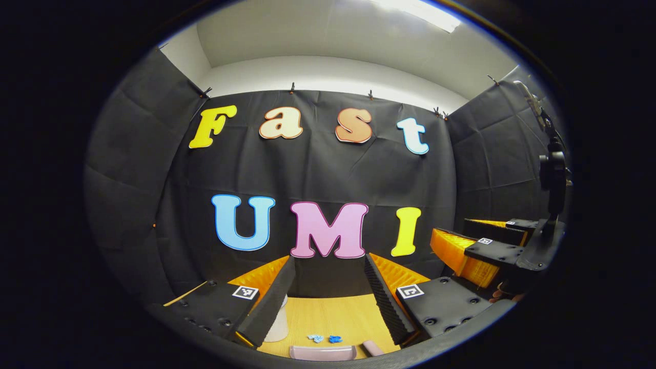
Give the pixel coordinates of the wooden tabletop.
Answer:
(333, 315)

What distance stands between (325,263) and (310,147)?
0.613 metres

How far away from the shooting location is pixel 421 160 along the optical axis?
0.803 m

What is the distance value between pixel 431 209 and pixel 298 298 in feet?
2.870

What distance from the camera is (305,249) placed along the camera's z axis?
2.170 ft

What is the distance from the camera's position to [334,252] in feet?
2.215

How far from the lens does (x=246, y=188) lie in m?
0.684

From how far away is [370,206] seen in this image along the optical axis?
72.6 cm

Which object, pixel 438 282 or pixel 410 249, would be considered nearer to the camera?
pixel 438 282

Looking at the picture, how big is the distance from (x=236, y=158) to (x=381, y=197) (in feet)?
2.408

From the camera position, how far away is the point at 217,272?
23.76 inches

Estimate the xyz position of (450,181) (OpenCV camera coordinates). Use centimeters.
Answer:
(74.2, -4.1, 79.0)

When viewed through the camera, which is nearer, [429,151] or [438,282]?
[438,282]

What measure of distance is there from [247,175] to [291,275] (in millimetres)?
681

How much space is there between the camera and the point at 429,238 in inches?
28.82

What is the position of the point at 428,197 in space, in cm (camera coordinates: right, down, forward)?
(54.5, 6.4, 76.6)

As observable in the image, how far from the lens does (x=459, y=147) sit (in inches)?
30.75

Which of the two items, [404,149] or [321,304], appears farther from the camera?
[404,149]
